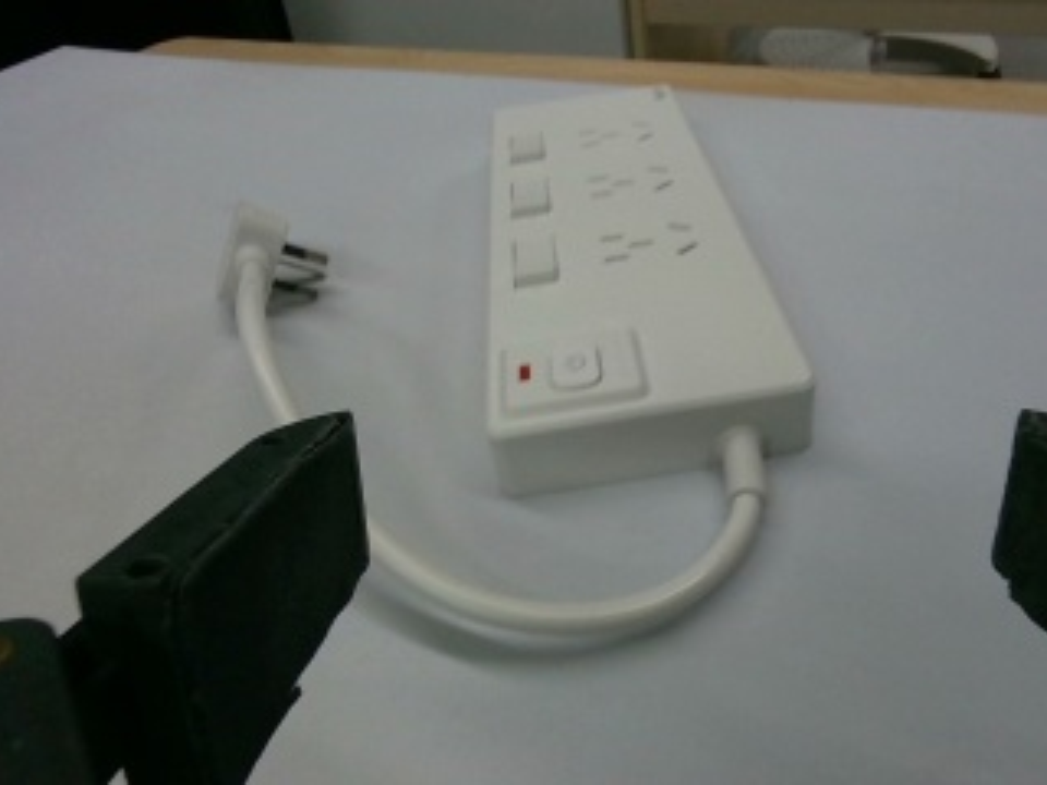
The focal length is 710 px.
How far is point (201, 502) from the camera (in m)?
0.070
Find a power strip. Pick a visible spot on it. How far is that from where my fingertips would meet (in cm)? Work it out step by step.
Where the fingertips would meet: at (673, 433), depth: about 11.2 cm
Power strip: at (629, 276), depth: about 22.2 cm
Ahead = object depth - fingertip depth = 22.2 - 11.2 = 11.0 cm
Right of the fingertips: about -0.5 cm
Down from the fingertips: about -4.3 cm
Total distance = sqrt(ahead^2 + right^2 + down^2) = sqrt(11.0^2 + (-0.5)^2 + (-4.3)^2) = 11.8 cm
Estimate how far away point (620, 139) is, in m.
0.295
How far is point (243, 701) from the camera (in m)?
0.066
